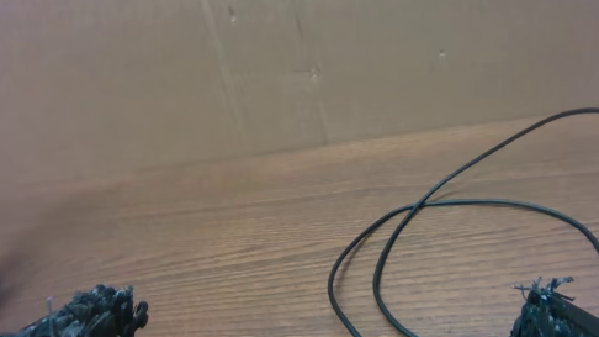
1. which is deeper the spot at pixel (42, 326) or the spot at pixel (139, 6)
spot at pixel (139, 6)
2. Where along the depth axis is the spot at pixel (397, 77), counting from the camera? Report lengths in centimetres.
57.8
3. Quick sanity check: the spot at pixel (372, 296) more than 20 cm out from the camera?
Yep.
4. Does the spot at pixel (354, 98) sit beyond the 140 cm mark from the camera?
Nope.
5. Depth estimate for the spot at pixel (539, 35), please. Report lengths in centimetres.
50.3
